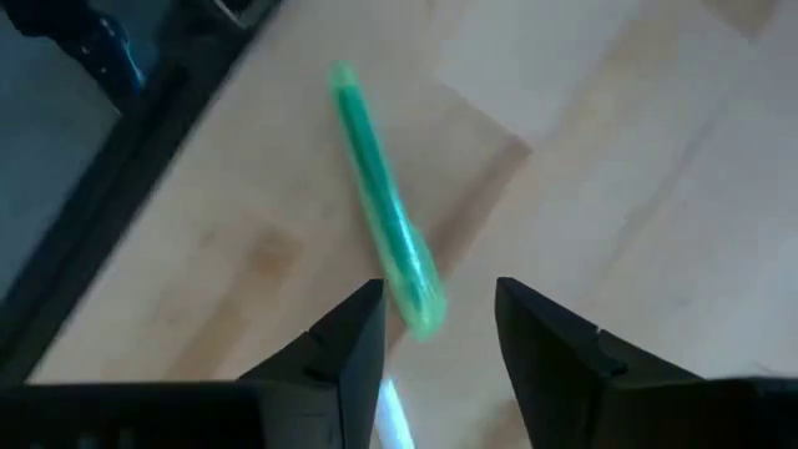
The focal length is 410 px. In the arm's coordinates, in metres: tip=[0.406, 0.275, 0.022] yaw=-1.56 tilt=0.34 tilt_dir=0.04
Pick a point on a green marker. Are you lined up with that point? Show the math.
Green marker: at (405, 257)
Going straight down, the gripper lands at: (439, 280)
Gap right in the image ~ -0.011 m
Gap up in the image ~ 0.008 m
Image right, in the arm's axes = (cos(yaw), sin(yaw)) = (cos(-1.56), sin(-1.56)) = (0.011, -1.000)
Image up, in the arm's axes = (-sin(yaw), cos(yaw)) = (1.000, 0.011)
Move = gap right * image right + gap up * image up = -0.011 * (0.011, -1.000) + 0.008 * (1.000, 0.011) = (0.008, 0.011) m
Target = tip + move = (0.406, 0.275) + (0.008, 0.011) = (0.414, 0.286) m
Distance to move = sqrt(0.008**2 + 0.011**2) = 0.014 m
Lined up (within 0.02 m)? 0.014 < 0.02, so yes
